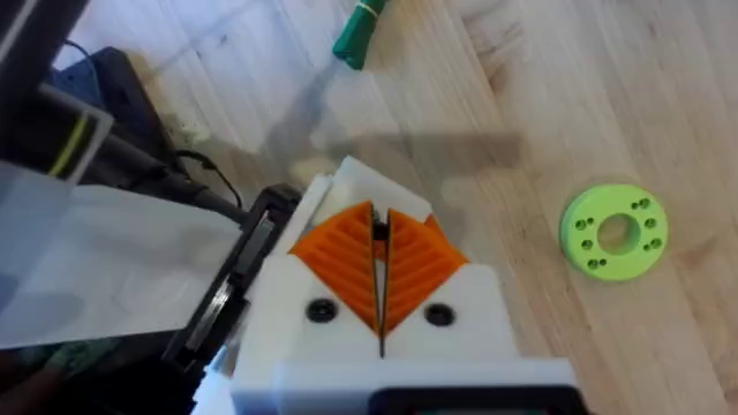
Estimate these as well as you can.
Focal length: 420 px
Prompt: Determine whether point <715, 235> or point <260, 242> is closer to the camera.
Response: point <260, 242>

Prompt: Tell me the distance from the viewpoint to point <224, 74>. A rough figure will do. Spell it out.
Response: three hundred eighty-five millimetres

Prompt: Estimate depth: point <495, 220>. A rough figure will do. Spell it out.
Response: three hundred ninety-five millimetres

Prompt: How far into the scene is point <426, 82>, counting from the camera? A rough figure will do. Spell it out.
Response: three hundred eighty-one millimetres

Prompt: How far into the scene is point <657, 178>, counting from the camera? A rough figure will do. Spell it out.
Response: three hundred eighty-six millimetres

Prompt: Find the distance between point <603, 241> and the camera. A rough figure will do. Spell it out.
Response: three hundred ninety-one millimetres

